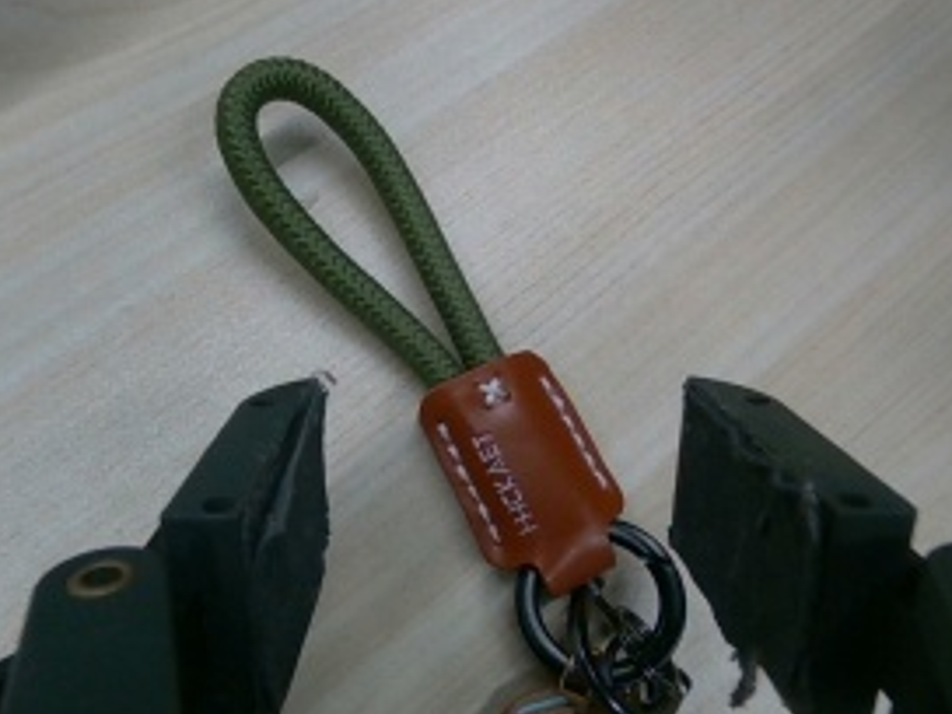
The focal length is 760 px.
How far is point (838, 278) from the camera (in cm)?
15.8
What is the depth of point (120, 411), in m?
0.130
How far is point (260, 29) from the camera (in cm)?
15.2
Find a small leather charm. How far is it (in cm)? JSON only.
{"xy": [523, 467], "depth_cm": 12.4}
